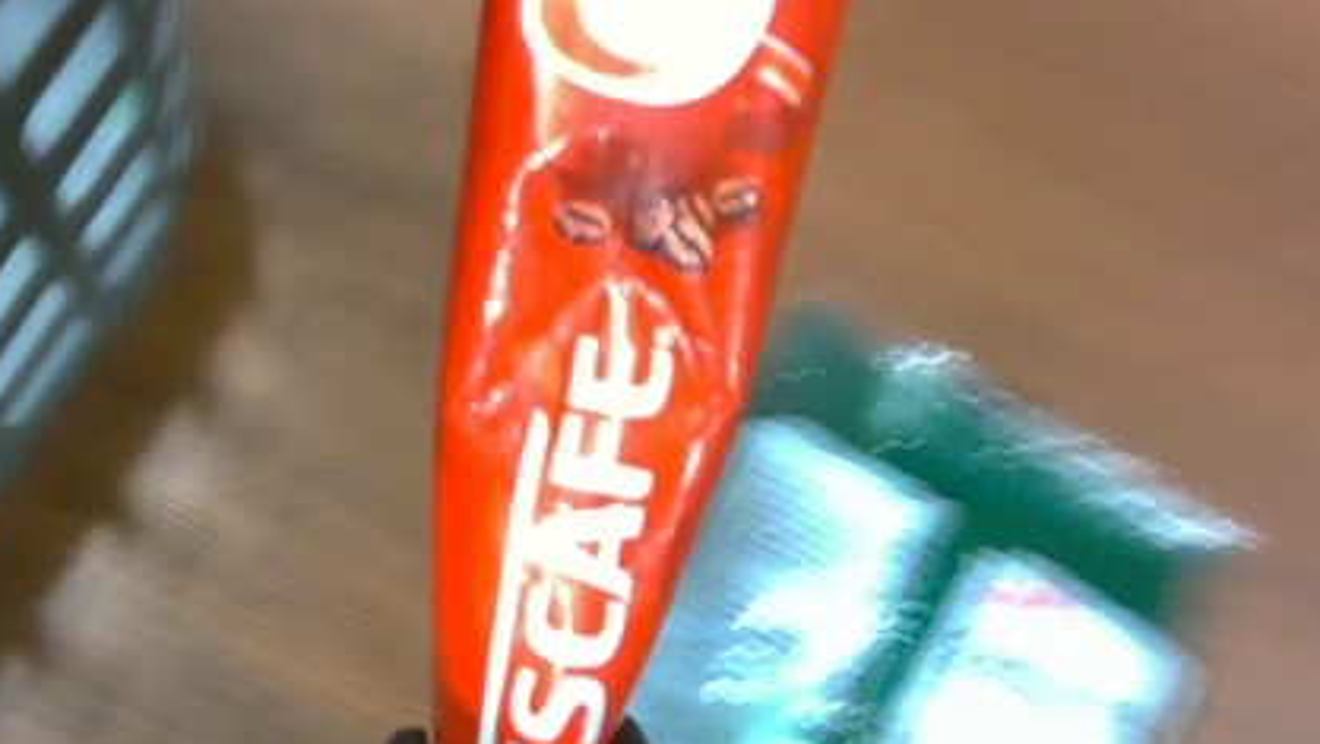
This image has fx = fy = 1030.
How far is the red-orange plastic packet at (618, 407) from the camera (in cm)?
7.4
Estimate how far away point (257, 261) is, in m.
0.278
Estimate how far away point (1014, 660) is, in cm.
26.4
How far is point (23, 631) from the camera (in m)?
0.249
